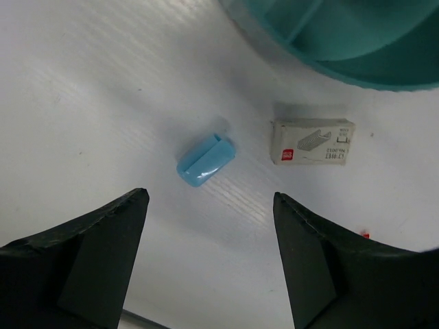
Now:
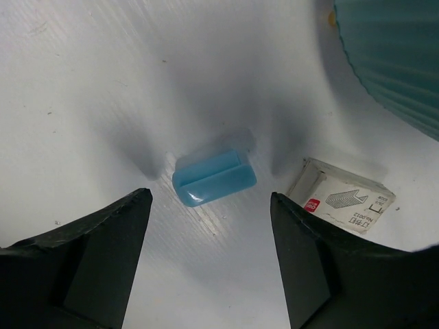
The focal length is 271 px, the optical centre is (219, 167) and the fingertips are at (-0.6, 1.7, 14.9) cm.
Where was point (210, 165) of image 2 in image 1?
[200, 149]
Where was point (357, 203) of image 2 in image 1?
[324, 141]
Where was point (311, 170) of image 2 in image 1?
[278, 128]
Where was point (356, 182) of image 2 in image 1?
[314, 124]
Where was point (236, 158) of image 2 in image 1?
[215, 139]
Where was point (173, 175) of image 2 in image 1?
[176, 165]
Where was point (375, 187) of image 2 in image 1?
[334, 123]
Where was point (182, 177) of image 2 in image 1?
[183, 164]
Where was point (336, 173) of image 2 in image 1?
[297, 123]
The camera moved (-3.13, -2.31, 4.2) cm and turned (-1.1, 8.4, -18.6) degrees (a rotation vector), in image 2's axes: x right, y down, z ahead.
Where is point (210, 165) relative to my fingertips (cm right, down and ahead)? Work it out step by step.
Match in image 1: (200, 149)
Lens distortion: small
Corrected for the turn = (200, 149) rotated by (1.1, -8.4, 18.6) degrees = (168, 132)
Disparity in x = 168 - 210 = -42 px
Pixels from centre = 168 - 219 = -51 px
Depth = (focal length * move right - pixels from centre * move ahead) / disparity = (271 * (-3.13) - (-51) * 4.2) / (-42) = (-848.23 - (-214.2)) / (-42) = -634.03 / (-42) = 15.1 cm
Right of the camera = (x - centre x) * depth / focal length = (210 - 219) * 15.1 / 271 = -0.5 cm
Down from the camera = (y - centre y) * depth / focal length = (165 - 167) * 15.1 / 271 = -0.1 cm
Offset = (right, down, depth) - fingertips = (-0.5, -0.1, 15.1) - (-0.6, 1.7, 14.9) = (0.1, -1.8, 0.2) cm
Is that point where the fingertips would close? maybe
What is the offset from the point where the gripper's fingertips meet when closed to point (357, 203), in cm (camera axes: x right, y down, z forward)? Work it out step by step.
Match in image 1: (324, 141)
Lens distortion: small
Corrected for the turn = (324, 141) rotated by (1.1, -8.4, 18.6) degrees = (285, 164)
Disparity in x = 285 - 357 = -72 px
Pixels from centre = 285 - 219 = 66 px
Depth = (focal length * move right - pixels from centre * move ahead) / disparity = (271 * (-3.13) - 66 * 4.2) / (-72) = (-848.23 - 277.2) / (-72) = -1125.43 / (-72) = 15.6 cm
Right of the camera = (x - centre x) * depth / focal length = (357 - 219) * 15.6 / 271 = 7.9 cm
Down from the camera = (y - centre y) * depth / focal length = (203 - 167) * 15.6 / 271 = 2.1 cm
Offset = (right, down, depth) - fingertips = (7.9, 2.1, 15.6) - (-0.6, 1.7, 14.9) = (8.5, 0.4, 0.7) cm
Is that point where the fingertips would close? no
